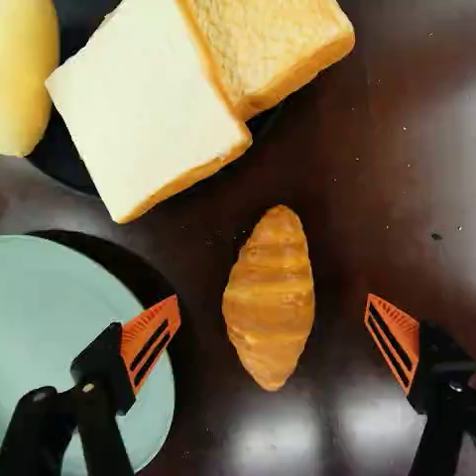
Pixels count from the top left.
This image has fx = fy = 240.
In this picture, how far from the camera is the croissant?
A. 10.9 inches
B. 6.1 inches
C. 19.5 inches
D. 3.4 inches
B. 6.1 inches
Ranking the green plate seen at (28, 301) and the dark plate seen at (55, 156) by distance from the camera, which comes out farther?
A. the green plate
B. the dark plate
A. the green plate
Measure longest side of the croissant.
A. 3.5 inches
B. 8.2 inches
C. 5.4 inches
C. 5.4 inches
